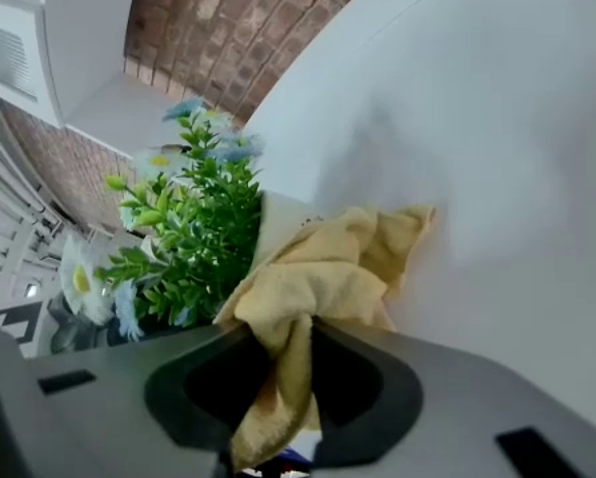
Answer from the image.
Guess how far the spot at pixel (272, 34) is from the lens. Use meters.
0.342

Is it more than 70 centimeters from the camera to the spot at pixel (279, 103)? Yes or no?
No

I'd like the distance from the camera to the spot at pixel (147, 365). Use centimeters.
4.8

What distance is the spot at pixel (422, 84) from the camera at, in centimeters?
16.8

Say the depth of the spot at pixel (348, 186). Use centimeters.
21.8

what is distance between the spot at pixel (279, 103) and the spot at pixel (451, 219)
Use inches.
19.6

